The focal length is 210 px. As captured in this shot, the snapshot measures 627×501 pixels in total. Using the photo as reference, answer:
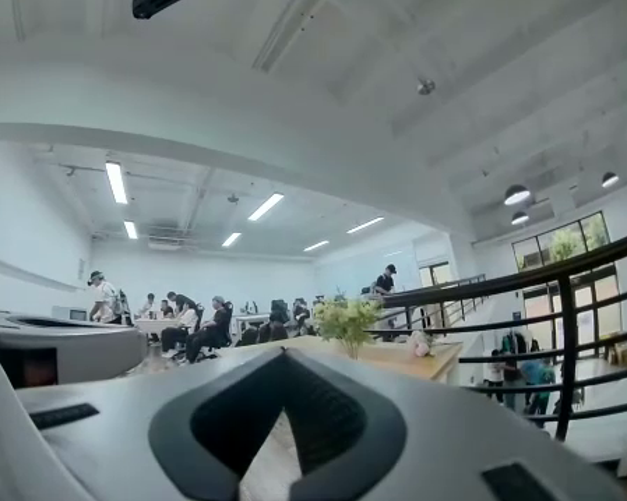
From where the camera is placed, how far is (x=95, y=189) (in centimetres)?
261.9

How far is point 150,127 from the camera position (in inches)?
38.09

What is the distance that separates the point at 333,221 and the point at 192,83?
15.993 feet

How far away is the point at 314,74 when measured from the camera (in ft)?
6.58

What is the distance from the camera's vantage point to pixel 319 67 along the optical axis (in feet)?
6.31

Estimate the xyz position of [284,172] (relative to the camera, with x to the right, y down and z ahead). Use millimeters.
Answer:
(-232, -644, 1652)

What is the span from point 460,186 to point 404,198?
3.42m

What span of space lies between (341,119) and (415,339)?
2458 millimetres

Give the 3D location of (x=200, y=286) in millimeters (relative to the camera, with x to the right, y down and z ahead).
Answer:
(-3117, 1047, 5322)

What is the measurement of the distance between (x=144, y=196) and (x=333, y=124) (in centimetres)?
382.1

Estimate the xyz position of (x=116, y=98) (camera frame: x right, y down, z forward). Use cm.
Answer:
(-125.8, -100.2, 82.2)

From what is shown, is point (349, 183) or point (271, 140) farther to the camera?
point (349, 183)

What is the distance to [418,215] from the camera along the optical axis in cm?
321.3

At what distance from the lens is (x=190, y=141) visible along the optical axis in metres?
1.14

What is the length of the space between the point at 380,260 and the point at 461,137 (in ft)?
10.66

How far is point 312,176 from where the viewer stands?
1.79 meters

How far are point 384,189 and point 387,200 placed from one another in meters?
0.15

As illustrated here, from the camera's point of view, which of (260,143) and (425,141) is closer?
(260,143)

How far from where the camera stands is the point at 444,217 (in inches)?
159.16

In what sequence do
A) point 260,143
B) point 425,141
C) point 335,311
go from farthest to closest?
point 425,141, point 260,143, point 335,311

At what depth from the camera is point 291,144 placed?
1707mm

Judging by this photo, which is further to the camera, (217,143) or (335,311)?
(217,143)

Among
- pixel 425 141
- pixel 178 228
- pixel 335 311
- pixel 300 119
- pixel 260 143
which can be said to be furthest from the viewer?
pixel 178 228
